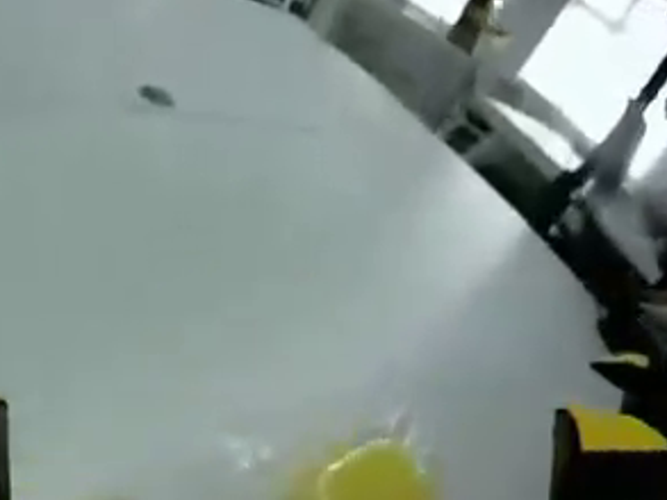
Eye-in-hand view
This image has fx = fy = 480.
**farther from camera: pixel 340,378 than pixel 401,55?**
No

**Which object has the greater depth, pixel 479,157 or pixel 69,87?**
pixel 479,157

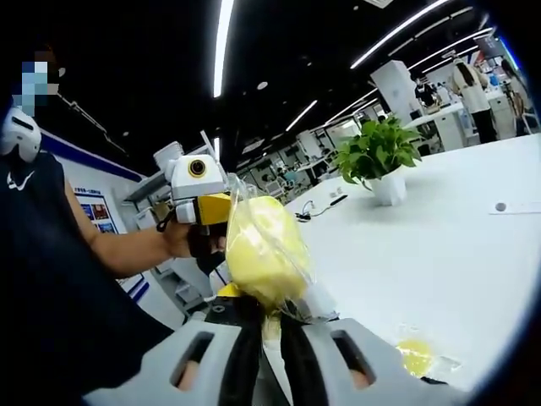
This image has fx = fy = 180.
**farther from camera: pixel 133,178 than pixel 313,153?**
No

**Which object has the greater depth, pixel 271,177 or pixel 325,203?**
pixel 271,177

